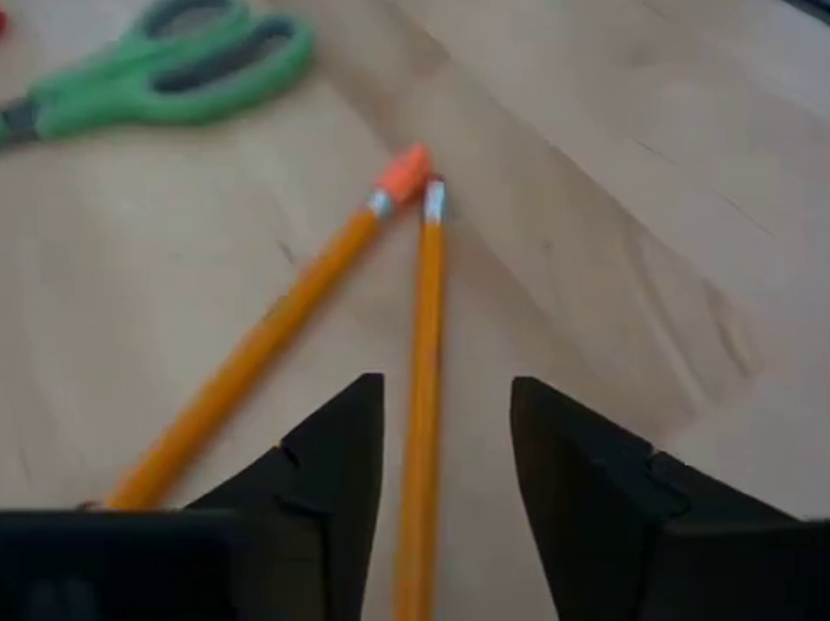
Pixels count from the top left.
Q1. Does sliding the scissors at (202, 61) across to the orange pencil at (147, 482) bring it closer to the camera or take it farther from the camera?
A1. Closer

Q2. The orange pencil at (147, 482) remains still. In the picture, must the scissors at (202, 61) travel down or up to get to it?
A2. Down

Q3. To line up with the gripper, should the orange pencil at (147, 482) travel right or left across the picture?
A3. Right

